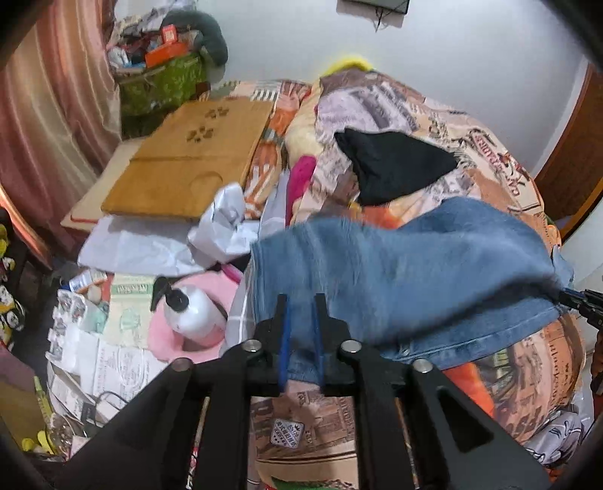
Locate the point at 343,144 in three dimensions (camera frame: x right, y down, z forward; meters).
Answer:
(0.097, -0.233, 0.507)

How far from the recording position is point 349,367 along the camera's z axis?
7.1 cm

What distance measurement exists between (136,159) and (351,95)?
0.652 meters

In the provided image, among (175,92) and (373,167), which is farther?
(175,92)

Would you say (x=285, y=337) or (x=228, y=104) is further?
(x=228, y=104)

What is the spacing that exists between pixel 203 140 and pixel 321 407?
0.589m

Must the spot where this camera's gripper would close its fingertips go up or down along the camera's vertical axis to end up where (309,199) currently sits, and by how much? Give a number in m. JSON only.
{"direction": "up", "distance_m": 0.100}

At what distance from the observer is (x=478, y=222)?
27.0 cm

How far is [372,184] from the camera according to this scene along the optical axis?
41.1cm

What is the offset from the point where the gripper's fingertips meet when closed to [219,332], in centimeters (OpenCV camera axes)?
(-12.1, 9.5, 17.1)

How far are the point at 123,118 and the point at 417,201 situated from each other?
168.2 centimetres

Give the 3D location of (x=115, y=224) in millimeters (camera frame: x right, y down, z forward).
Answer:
(-465, -45, 436)

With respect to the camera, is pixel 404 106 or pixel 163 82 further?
pixel 163 82

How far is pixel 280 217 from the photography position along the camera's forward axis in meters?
0.373

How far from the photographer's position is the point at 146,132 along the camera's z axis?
3.860ft

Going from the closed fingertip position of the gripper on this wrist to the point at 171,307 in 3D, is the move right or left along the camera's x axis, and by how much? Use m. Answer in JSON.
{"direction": "left", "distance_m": 0.161}

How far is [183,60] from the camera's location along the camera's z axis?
88.8 centimetres

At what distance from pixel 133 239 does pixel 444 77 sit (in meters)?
1.917

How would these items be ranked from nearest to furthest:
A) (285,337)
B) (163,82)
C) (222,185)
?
(285,337), (222,185), (163,82)

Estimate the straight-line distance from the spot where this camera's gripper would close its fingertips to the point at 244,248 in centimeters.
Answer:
26.2

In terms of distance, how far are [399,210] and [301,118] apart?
406 mm

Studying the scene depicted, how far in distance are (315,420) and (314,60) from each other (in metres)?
1.680

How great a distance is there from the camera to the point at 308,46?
107.9 cm

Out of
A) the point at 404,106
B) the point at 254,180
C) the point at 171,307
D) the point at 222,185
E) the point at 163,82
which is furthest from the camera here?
the point at 163,82

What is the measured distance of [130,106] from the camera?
946mm

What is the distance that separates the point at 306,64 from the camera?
47.00 inches

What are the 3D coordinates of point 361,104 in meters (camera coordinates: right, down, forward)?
(0.180, -0.422, 0.601)
